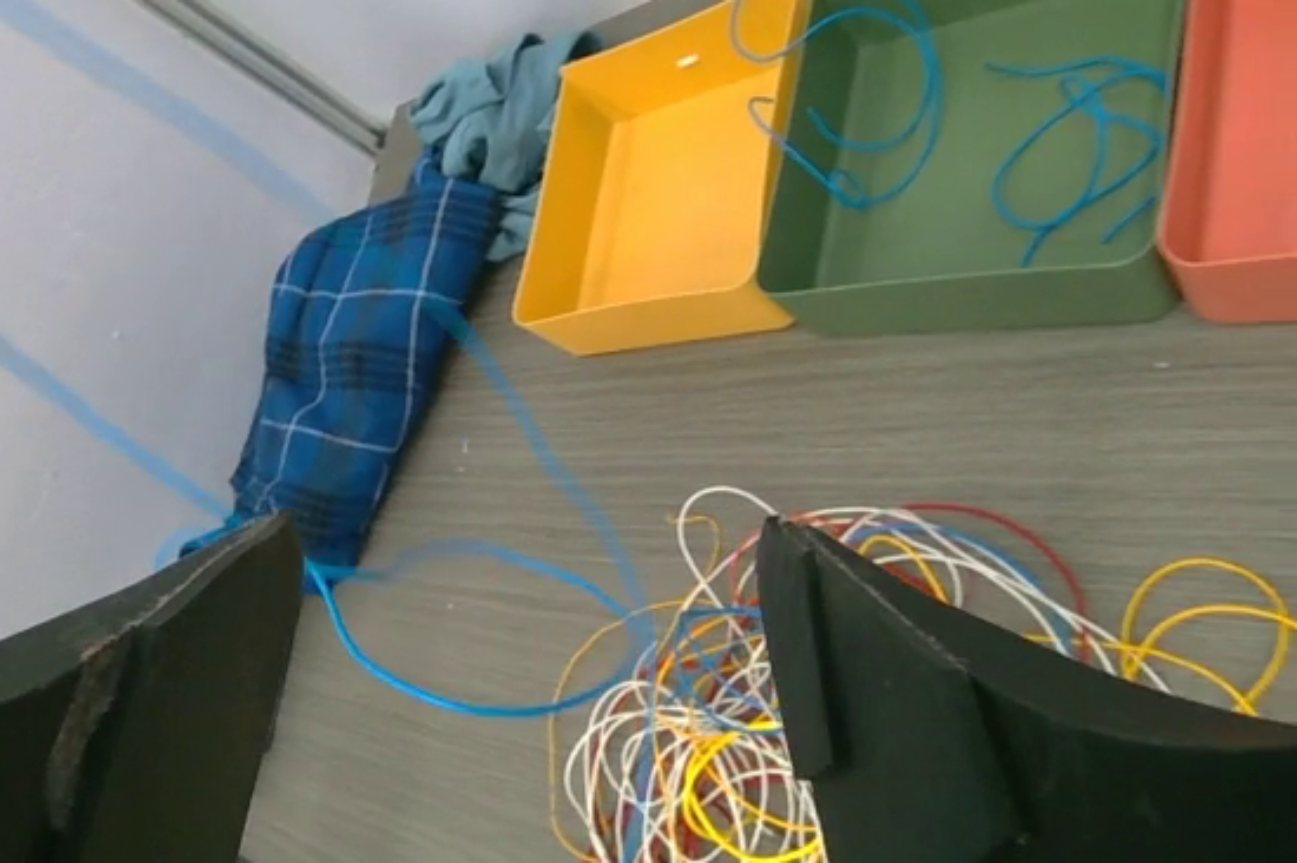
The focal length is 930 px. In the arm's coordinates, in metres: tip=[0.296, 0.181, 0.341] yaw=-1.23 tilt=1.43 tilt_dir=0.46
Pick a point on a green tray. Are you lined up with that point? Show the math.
Green tray: pixel (911, 244)
Spot straight below the gripper: (1091, 780)
Gap right in the image ≈ -0.014 m
Gap up in the image ≈ 0.269 m
Image right, in the arm's axes = (cos(yaw), sin(yaw)) = (cos(-1.23), sin(-1.23)) = (0.334, -0.942)
Image up, in the arm's axes = (-sin(yaw), cos(yaw)) = (0.942, 0.334)
Move = gap right · image right + gap up · image up = -0.014 · (0.334, -0.942) + 0.269 · (0.942, 0.334) = (0.249, 0.103) m
Target = tip + move = (0.296, 0.181) + (0.249, 0.103) = (0.545, 0.284) m
Length of the move = √(0.249² + 0.103²) = 0.269 m
Lined up (within 0.02 m)? 0.269 ≥ 0.02, so no
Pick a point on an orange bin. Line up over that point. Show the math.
Orange bin: pixel (1232, 187)
Spot straight below the gripper: (1091, 780)
Gap right in the image ≈ 0.118 m
Gap up in the image ≈ 0.225 m
Image right, in the arm's axes = (cos(yaw), sin(yaw)) = (cos(-1.23), sin(-1.23)) = (0.334, -0.942)
Image up, in the arm's axes = (-sin(yaw), cos(yaw)) = (0.942, 0.334)
Move = gap right · image right + gap up · image up = 0.118 · (0.334, -0.942) + 0.225 · (0.942, 0.334) = (0.251, -0.036) m
Target = tip + move = (0.296, 0.181) + (0.251, -0.036) = (0.547, 0.145) m
Length of the move = √(0.251² + (-0.036)²) = 0.254 m
Lined up to begin with (within 0.02 m)? 0.254 ≥ 0.02, so no
